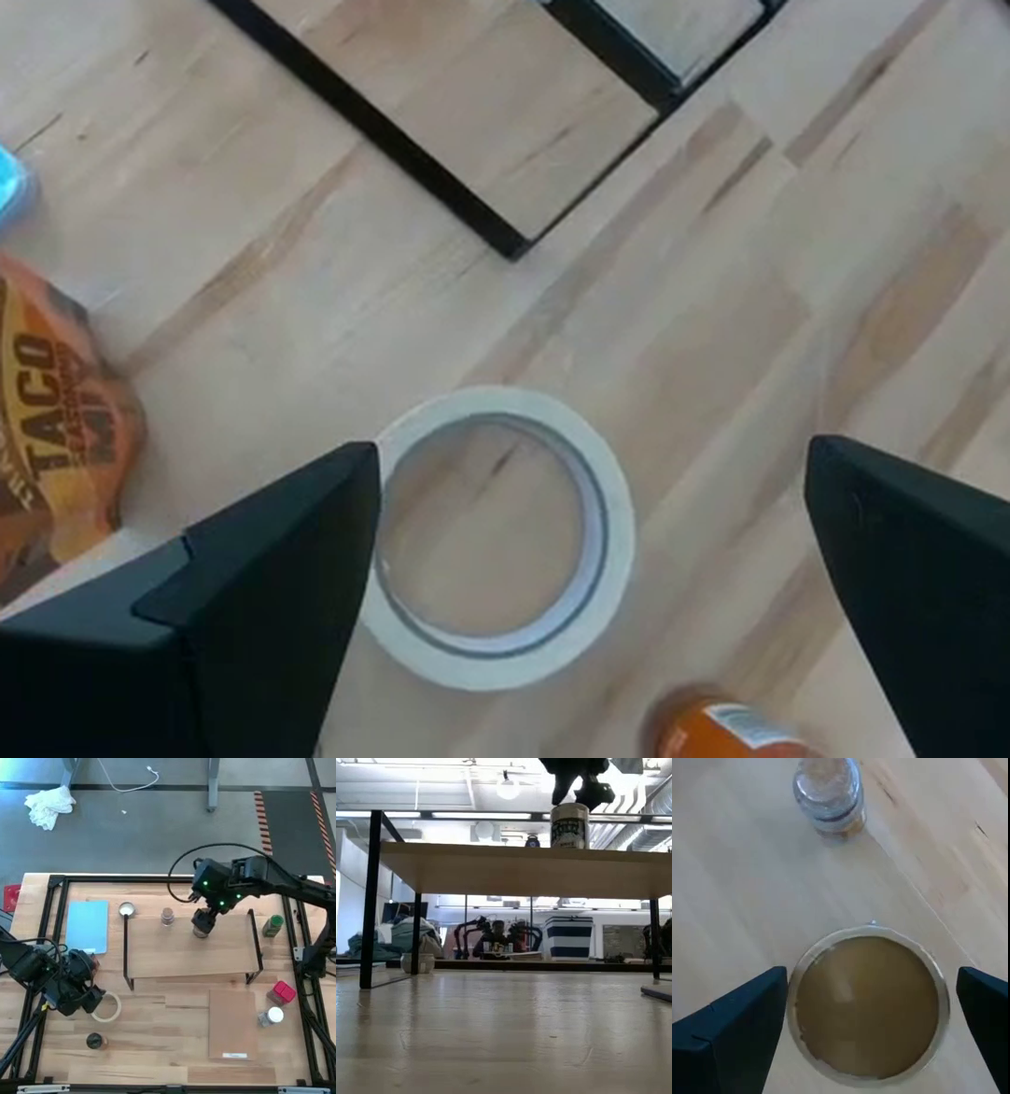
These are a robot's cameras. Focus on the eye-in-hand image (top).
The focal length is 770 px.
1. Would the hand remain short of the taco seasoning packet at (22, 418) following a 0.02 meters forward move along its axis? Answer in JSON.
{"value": true}
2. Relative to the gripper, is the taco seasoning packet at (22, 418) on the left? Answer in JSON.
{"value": true}
